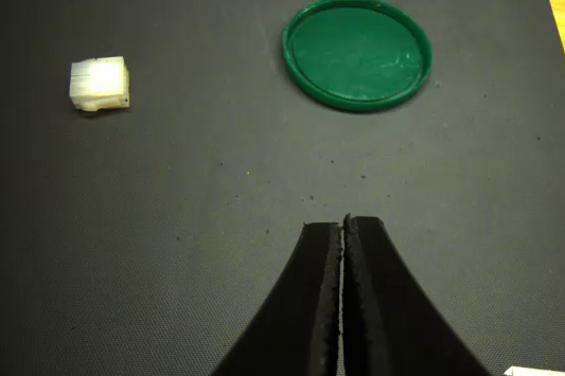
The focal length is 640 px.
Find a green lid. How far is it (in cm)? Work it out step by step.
Location: (358, 53)
Edges: (283, 54), (431, 54)
Apparent size = 431 − 283 = 148 px
Actual size ≈ 9.7 cm
Distance = focal length × actual size ÷ apparent size = 640 × 9.7 ÷ 148 = 41.9 cm
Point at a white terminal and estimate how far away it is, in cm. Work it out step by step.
Location: (100, 85)
Edges: (96, 59), (101, 109)
Apparent size = √((101 − 96)² + (109 − 59)²) = 50 px
Actual size ≈ 3.0 cm
Distance = focal length × actual size ÷ apparent size = 640 × 3.0 ÷ 50 = 38.4 cm
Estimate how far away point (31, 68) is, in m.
0.376
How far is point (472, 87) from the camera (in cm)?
41.2
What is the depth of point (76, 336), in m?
0.297
